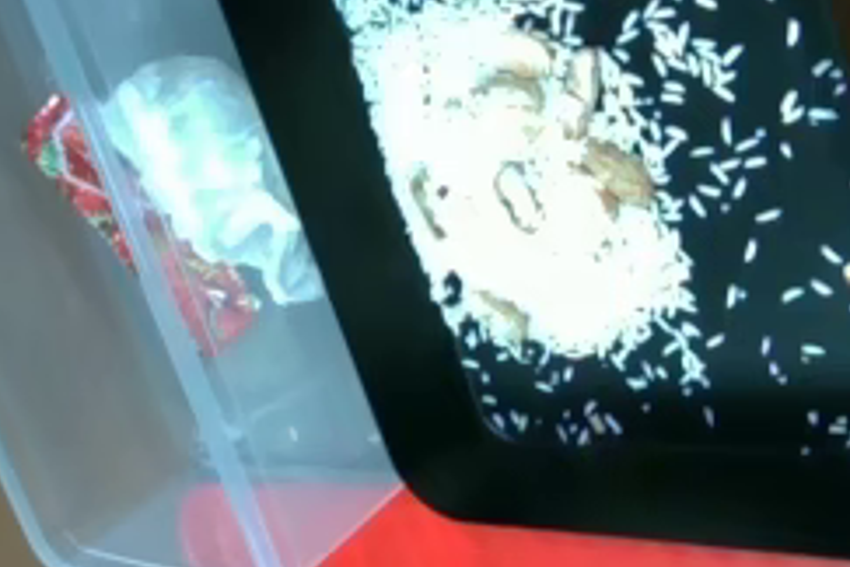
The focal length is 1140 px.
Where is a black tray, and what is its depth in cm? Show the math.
Pixel: (743, 467)
Endpoints: (294, 198), (840, 47)
Apparent span = sqrt((840 - 294)**2 + (198 - 47)**2) = 566 px
Actual span ~ 17.4 cm
Distance from the camera = focal length * actual span / apparent span = 1140 * 17.4 / 566 = 35.0 cm
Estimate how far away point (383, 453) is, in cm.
41.6
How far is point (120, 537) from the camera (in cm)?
50.3
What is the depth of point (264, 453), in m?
0.38
